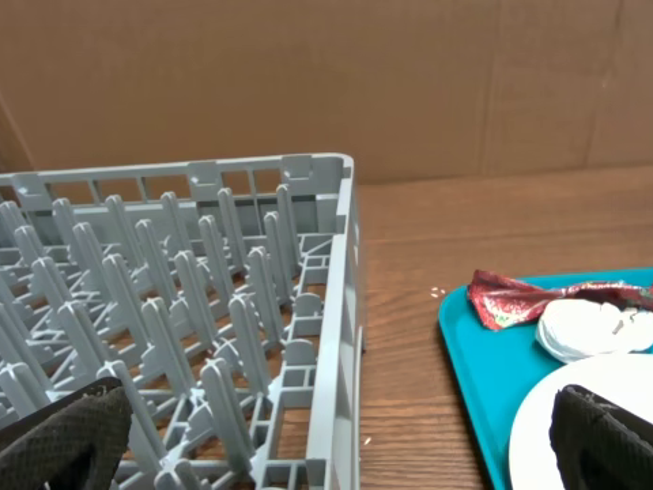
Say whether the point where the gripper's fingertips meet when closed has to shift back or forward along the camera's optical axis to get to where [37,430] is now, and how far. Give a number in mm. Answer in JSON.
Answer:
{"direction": "back", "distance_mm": 25}

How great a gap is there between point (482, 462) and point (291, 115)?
0.455m

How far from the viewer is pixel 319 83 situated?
55.0 centimetres

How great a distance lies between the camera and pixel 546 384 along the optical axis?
10.37 inches

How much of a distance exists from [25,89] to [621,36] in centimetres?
73.8

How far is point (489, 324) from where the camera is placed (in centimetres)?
34.0

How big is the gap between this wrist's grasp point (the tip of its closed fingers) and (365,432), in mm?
205

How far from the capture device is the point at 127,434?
97mm

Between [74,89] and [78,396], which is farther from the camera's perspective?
[74,89]

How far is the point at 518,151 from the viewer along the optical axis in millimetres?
586

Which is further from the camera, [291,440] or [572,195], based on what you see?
[572,195]

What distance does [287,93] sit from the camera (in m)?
0.558

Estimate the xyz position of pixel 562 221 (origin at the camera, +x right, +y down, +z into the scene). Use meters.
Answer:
(0.263, -0.026, 0.480)

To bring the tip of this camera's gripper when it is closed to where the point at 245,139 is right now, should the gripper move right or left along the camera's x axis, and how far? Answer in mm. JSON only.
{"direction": "left", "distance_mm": 110}

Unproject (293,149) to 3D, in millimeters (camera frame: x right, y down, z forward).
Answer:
(-44, -129, 597)

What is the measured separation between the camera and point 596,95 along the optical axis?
544 mm

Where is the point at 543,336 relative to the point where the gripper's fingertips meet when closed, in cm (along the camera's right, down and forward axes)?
(15.0, 3.0, 20.8)

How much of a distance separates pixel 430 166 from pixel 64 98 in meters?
0.487

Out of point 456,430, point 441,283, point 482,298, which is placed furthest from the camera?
point 441,283

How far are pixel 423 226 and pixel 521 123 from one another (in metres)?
0.209

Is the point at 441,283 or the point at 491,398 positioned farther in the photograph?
the point at 441,283

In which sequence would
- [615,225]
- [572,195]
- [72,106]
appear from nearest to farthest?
[615,225] → [572,195] → [72,106]

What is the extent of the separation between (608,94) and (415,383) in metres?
0.474

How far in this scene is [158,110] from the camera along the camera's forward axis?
57.9 cm

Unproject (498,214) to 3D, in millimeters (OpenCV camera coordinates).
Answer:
(201, -36, 507)

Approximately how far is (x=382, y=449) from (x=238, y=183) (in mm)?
292

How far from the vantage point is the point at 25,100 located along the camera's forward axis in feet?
1.904
